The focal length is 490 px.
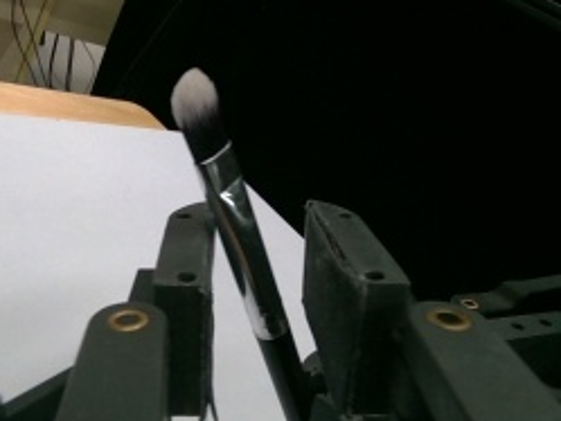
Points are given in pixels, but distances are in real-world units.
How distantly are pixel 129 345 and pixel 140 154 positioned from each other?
43.1 cm

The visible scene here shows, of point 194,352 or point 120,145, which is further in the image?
point 120,145

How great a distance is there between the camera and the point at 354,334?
79 millimetres

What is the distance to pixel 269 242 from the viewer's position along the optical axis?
0.479m

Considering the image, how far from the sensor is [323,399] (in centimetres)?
10.8

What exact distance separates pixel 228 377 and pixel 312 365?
198 millimetres

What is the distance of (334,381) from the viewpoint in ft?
0.321

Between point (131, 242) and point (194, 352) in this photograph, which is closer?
point (194, 352)

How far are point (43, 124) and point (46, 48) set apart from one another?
141.4 centimetres

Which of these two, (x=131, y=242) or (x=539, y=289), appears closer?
(x=539, y=289)

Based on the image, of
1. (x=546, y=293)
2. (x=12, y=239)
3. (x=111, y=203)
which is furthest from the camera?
(x=111, y=203)

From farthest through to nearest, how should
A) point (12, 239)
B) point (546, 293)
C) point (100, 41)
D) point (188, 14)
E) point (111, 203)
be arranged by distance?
point (100, 41)
point (188, 14)
point (111, 203)
point (12, 239)
point (546, 293)

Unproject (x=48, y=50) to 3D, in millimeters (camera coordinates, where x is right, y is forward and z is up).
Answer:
(-815, 1621, 563)

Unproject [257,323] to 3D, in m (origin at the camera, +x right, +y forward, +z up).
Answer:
(-0.005, 0.098, -0.023)

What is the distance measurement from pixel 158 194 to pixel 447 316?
0.378 m

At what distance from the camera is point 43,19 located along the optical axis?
1.443 meters

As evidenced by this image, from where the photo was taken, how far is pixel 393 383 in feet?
0.262

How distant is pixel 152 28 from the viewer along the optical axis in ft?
4.539

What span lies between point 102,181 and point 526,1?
0.924 metres

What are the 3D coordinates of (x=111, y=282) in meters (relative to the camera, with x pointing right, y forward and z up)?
(-0.109, 0.301, -0.046)

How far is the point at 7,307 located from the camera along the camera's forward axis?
0.238 metres

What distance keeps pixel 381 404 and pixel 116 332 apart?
0.149ft

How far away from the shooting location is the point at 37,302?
0.252 meters
